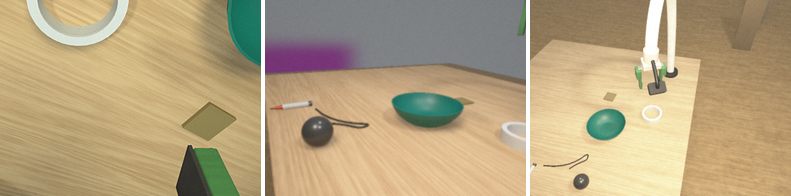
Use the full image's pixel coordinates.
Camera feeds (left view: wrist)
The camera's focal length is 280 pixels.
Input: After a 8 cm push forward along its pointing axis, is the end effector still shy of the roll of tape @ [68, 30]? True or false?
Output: true
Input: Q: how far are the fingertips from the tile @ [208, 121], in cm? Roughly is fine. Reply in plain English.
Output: 33 cm away.
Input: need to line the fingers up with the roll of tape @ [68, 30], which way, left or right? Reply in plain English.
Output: I'd say left.
